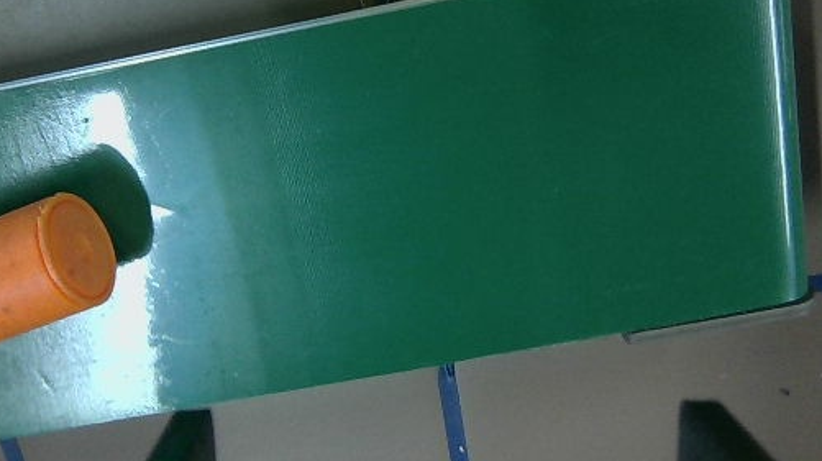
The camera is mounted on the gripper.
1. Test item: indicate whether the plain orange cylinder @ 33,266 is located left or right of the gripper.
Left
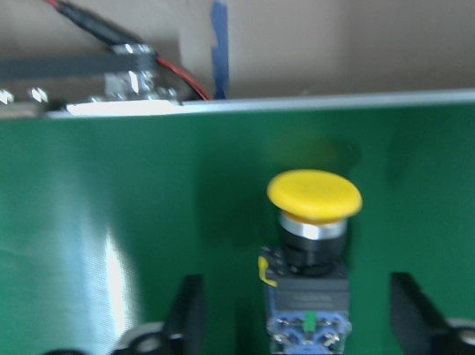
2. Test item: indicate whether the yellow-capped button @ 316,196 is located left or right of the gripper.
Right
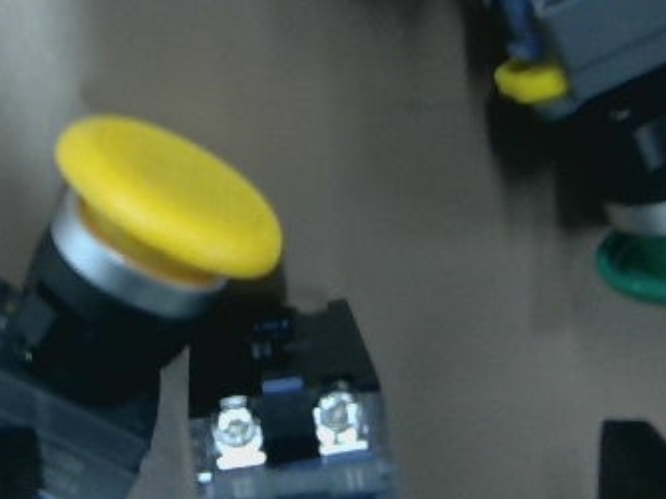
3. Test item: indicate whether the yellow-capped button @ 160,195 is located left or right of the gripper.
Left
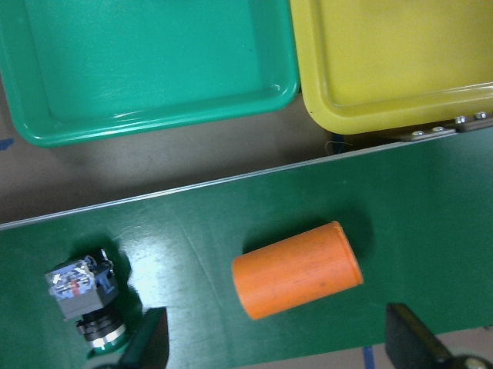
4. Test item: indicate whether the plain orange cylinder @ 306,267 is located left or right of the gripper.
Right
